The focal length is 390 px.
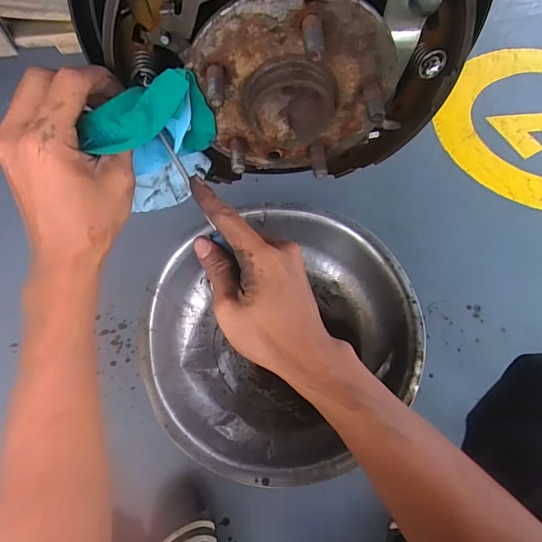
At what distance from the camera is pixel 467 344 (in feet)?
2.71

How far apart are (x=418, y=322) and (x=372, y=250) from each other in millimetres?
160

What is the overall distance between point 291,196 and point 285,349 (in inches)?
30.90

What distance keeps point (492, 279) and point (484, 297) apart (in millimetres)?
51

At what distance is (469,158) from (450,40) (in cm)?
84.9

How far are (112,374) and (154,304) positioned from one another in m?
0.22

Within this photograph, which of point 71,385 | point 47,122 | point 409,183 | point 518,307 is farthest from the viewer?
point 409,183

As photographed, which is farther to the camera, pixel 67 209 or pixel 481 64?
pixel 481 64

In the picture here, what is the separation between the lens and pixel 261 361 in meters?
0.29

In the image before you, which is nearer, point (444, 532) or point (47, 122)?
point (47, 122)

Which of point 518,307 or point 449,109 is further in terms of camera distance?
point 449,109

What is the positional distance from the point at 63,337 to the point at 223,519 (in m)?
0.61

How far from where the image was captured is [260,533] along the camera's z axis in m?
0.70

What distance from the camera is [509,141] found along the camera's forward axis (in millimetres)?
1033

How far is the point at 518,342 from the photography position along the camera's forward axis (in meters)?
0.82

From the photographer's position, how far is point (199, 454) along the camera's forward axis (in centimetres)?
61.9

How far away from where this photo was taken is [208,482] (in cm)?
72.8

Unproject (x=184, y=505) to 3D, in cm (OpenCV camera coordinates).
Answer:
(-14.8, 40.3, 67.7)

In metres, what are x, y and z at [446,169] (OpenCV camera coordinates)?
(0.439, -0.254, 0.985)

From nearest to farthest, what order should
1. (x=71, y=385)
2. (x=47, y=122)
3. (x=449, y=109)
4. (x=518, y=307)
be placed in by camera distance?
1. (x=47, y=122)
2. (x=71, y=385)
3. (x=518, y=307)
4. (x=449, y=109)

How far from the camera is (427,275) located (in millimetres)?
872

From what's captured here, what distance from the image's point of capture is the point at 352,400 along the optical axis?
275mm

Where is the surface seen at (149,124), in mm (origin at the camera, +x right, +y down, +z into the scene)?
(-80, -96, 258)
